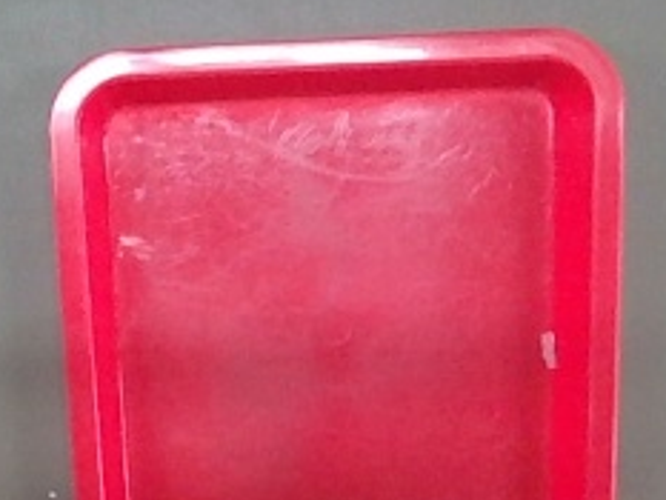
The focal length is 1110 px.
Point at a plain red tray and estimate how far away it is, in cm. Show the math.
Position in the image: (344, 247)
Endpoints: (69, 388), (614, 363)
Apparent size = sqrt((614 - 69)^2 + (388 - 363)^2) = 546 px
Physical size ≈ 26.1 cm
Distance from the camera = focal length * physical size / apparent size = 1110 * 26.1 / 546 = 53.1 cm
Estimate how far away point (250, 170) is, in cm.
53.8
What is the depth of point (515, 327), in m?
0.55
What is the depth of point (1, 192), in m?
0.54
